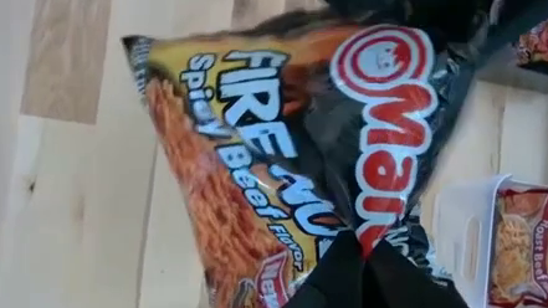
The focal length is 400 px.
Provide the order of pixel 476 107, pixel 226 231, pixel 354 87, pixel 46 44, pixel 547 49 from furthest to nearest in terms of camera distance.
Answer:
pixel 476 107 → pixel 547 49 → pixel 46 44 → pixel 226 231 → pixel 354 87

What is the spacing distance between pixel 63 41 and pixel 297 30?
9.48 inches

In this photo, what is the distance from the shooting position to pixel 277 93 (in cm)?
11.4

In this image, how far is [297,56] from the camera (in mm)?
116

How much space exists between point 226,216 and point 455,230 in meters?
0.301

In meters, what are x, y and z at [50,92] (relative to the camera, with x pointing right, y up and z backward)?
(-0.154, 0.042, -0.297)

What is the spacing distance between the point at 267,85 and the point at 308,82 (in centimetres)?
1.3

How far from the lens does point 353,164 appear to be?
9.8 cm

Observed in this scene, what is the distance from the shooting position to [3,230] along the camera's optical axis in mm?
279

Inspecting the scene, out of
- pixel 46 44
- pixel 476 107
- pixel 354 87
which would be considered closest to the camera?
pixel 354 87

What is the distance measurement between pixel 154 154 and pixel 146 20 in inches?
4.03

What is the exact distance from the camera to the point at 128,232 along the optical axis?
303mm

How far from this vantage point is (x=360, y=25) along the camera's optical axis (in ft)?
0.368

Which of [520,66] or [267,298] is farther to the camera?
[520,66]

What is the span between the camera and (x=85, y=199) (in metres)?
0.296

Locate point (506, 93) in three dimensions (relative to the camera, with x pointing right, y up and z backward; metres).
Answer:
(0.262, 0.068, -0.433)

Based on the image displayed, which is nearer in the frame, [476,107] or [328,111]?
[328,111]

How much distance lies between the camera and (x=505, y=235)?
388 mm

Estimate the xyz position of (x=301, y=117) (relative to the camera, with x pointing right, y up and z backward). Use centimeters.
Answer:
(0.8, 1.0, -10.9)

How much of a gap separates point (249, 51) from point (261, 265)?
6.4 centimetres

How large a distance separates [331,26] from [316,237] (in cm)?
6.1

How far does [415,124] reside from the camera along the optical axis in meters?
0.097
